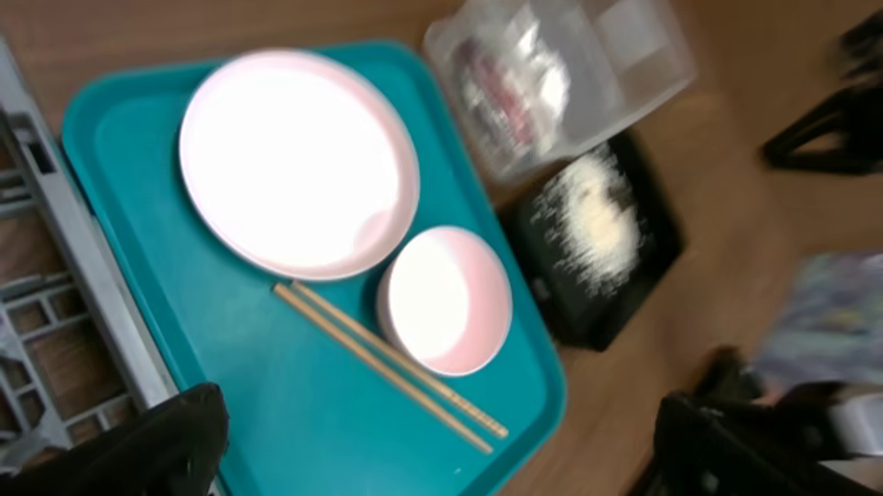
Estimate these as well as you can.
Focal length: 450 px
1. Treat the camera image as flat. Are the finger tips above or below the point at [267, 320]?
Below.
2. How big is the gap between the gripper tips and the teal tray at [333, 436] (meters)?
Approximately 0.275 meters.
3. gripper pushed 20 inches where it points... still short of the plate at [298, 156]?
No.
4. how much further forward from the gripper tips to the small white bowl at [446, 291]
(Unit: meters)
Approximately 0.267 meters.
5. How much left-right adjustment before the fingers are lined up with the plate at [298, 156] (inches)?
4.6 inches left.
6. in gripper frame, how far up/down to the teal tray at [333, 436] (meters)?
0.201 meters down.
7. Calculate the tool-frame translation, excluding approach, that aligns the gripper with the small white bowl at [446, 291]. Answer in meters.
0.003 meters right, then 0.134 meters down.
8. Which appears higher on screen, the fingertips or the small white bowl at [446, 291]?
The small white bowl at [446, 291].
